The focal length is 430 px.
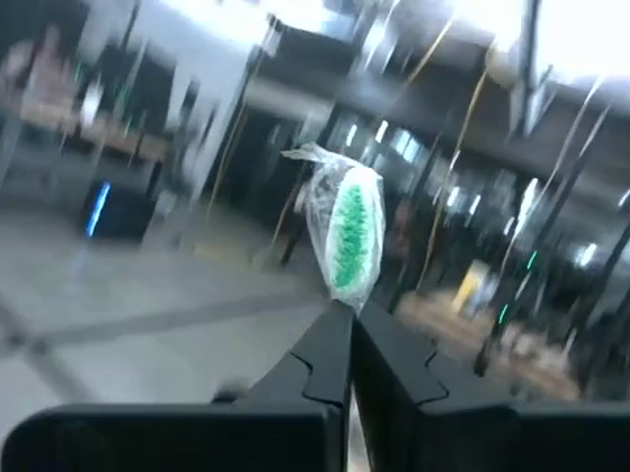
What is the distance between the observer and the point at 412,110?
14.034 feet

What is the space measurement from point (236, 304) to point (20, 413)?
187.8 cm

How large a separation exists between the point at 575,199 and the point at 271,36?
345.1cm

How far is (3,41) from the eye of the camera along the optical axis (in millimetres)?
3590

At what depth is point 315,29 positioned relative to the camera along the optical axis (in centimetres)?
454.3

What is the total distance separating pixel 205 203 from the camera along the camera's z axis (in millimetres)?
4850

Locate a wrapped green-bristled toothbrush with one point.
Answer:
[347, 234]

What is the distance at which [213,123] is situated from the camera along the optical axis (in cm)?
466.4

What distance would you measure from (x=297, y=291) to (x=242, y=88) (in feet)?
7.565

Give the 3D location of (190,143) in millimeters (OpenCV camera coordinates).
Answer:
(-1346, -1002, 4614)

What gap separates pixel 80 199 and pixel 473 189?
11.680 feet

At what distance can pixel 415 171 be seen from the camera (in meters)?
4.265

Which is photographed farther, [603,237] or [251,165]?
[251,165]

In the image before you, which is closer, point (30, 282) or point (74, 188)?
point (30, 282)

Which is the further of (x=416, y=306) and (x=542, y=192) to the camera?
(x=542, y=192)

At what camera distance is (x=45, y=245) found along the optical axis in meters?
2.917

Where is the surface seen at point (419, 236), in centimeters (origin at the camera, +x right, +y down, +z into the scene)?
(104.1, 0.8, 425.4)

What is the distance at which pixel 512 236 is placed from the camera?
12.939 feet
